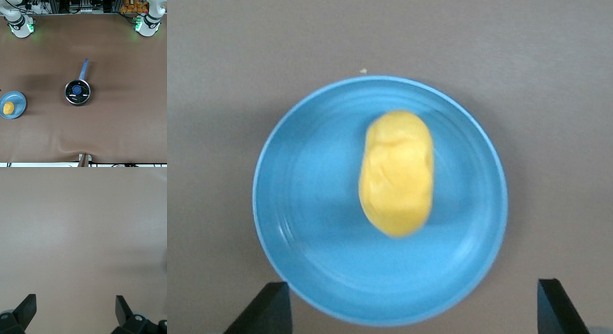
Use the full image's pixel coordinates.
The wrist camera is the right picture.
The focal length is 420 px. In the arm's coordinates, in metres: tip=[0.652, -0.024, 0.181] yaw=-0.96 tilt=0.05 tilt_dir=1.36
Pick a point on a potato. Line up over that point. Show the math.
Potato: pixel (396, 172)
Spot straight below the gripper: (432, 200)
Gap right in the picture ~ -0.025 m
Gap up in the picture ~ 0.022 m
Picture right, in the arm's axes = (cos(yaw), sin(yaw)) = (cos(-0.96), sin(-0.96)) = (0.574, -0.819)
Picture up, in the arm's axes = (-sin(yaw), cos(yaw)) = (0.819, 0.574)
Move = gap right * picture right + gap up * picture up = -0.025 * (0.574, -0.819) + 0.022 * (0.819, 0.574) = (0.004, 0.033) m
Goal = tip + move = (0.652, -0.024) + (0.004, 0.033) = (0.656, 0.009) m
Distance to move = sqrt(0.004**2 + 0.033**2) = 0.033 m
Lined up before moving (within 0.02 m)? 0.033 >= 0.02, so no
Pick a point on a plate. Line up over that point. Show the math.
Plate: pixel (298, 199)
Spot straight below the gripper: (432, 200)
Gap right in the picture ~ -0.110 m
Gap up in the picture ~ -0.005 m
Picture right, in the arm's axes = (cos(yaw), sin(yaw)) = (cos(-0.96), sin(-0.96)) = (0.574, -0.819)
Picture up, in the arm's axes = (-sin(yaw), cos(yaw)) = (0.819, 0.574)
Move = gap right * picture right + gap up * picture up = -0.110 * (0.574, -0.819) + (-0.005) * (0.819, 0.574) = (-0.067, 0.087) m
Goal = tip + move = (0.652, -0.024) + (-0.067, 0.087) = (0.585, 0.063) m
Distance to move = sqrt((-0.067)**2 + 0.087**2) = 0.110 m
Lined up before moving (within 0.02 m)? 0.110 >= 0.02, so no
